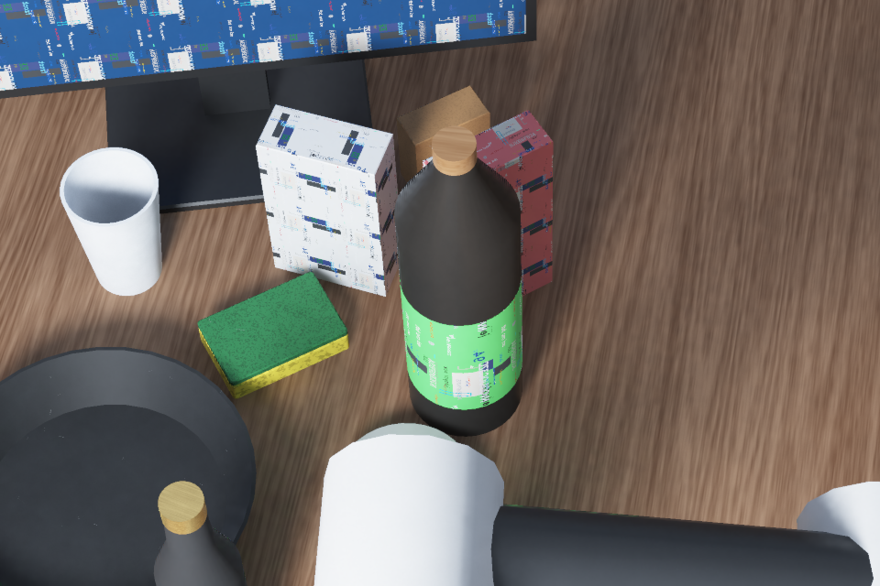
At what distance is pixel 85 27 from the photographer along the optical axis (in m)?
1.903

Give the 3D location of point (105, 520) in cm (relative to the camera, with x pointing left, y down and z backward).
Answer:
(25.1, 17.1, -182.1)

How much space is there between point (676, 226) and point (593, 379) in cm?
16.1

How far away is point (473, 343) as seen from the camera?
1.748m

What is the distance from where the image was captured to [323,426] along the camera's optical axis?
1865mm

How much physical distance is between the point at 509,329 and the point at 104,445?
1.098ft

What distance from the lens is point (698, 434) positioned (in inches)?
72.82

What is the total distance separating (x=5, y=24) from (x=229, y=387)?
1.094ft

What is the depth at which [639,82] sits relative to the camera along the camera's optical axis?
2.042 metres

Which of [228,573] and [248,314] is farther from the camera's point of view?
[248,314]

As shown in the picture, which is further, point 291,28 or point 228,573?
point 291,28

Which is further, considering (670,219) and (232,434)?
(670,219)

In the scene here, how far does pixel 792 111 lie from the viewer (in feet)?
6.627

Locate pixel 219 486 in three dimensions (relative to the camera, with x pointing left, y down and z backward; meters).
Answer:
(0.167, 0.146, -1.834)

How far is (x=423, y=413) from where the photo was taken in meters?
1.854

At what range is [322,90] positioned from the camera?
203.7 cm

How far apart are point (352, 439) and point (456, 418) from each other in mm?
85
